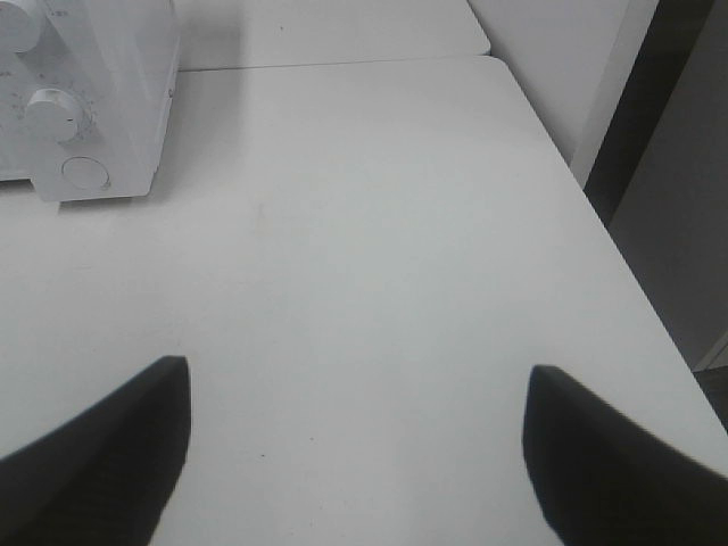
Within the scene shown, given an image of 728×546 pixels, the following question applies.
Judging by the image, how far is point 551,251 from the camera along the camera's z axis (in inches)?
19.34

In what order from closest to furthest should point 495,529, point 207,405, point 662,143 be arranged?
point 495,529 → point 207,405 → point 662,143

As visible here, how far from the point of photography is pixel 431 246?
495mm

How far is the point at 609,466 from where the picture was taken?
90 mm

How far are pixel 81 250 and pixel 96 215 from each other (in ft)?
0.144

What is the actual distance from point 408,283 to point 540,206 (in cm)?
15.9

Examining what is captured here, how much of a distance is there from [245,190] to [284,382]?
213 mm

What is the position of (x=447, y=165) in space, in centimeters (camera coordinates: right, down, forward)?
(8.3, -8.7, 57.1)

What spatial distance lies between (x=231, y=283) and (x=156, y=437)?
0.373 meters

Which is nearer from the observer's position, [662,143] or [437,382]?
[437,382]

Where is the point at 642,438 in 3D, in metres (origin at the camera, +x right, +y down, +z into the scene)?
(0.044, 0.030, 0.091)

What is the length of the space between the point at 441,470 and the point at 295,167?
32.4 centimetres

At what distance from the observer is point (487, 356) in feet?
1.373

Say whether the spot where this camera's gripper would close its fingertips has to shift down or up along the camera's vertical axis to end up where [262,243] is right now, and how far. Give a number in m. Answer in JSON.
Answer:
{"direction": "up", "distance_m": 0.038}

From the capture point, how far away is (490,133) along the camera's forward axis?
0.608m

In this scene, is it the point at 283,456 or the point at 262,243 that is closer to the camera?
the point at 283,456

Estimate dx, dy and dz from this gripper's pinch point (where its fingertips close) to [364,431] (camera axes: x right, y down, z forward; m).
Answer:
(-0.001, 0.088, 0.258)

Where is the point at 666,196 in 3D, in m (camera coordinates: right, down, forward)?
(0.614, -0.114, 1.172)

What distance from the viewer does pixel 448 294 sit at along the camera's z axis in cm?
45.9

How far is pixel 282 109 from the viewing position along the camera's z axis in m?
0.634

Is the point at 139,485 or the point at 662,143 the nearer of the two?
the point at 139,485

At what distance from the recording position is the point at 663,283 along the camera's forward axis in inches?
48.18

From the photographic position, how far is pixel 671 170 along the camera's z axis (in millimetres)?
1147

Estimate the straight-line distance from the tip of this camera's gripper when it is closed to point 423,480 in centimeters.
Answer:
26.3

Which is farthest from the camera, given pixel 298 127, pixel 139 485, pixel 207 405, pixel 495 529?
pixel 298 127

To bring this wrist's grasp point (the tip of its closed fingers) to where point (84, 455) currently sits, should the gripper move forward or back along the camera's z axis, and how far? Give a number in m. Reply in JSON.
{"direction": "back", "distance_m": 0.043}

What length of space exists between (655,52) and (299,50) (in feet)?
2.318
